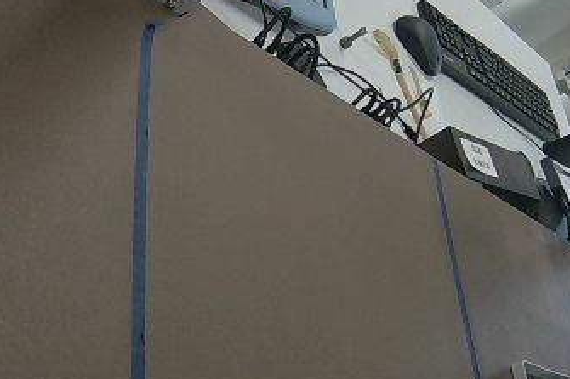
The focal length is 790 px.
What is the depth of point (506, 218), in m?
0.991
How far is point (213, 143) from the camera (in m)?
0.621
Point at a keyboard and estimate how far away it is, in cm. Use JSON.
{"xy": [475, 65], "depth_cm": 141.0}
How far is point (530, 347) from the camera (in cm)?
88.5
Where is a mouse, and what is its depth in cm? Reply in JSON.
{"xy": [414, 31], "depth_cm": 124.3}
